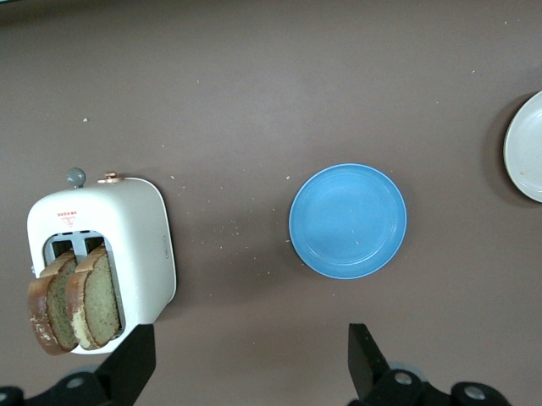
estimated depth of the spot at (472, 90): 21.3 inches
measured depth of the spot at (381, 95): 21.2 inches
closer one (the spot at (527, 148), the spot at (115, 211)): The spot at (115, 211)
